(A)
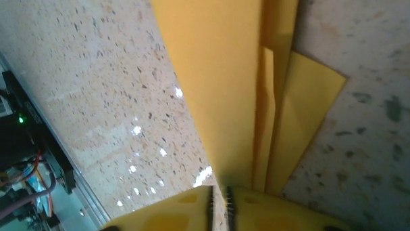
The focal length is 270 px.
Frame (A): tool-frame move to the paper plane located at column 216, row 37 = Left: 2 mm, up: 56 mm, forward: 3 mm.
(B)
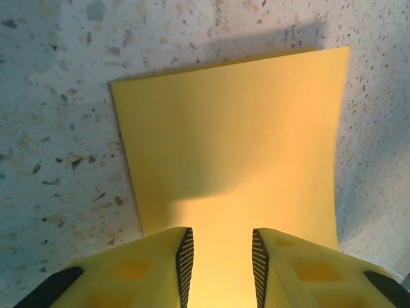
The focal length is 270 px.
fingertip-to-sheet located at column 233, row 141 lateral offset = Right: 3 mm.
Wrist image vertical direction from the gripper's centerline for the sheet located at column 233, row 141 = Up.
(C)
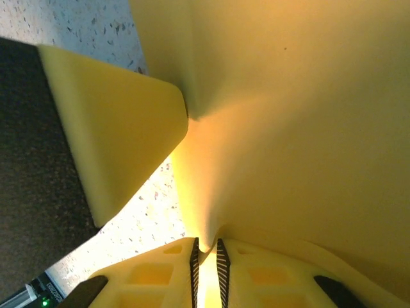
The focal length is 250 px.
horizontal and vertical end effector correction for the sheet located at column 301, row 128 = Right: 22 mm, up: 52 mm.
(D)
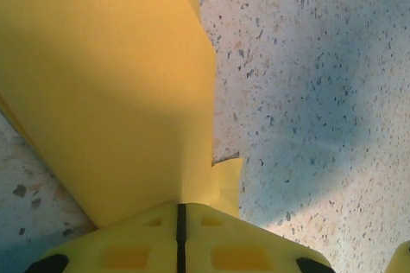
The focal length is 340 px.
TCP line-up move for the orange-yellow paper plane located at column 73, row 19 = Left: 20 mm, up: 57 mm.
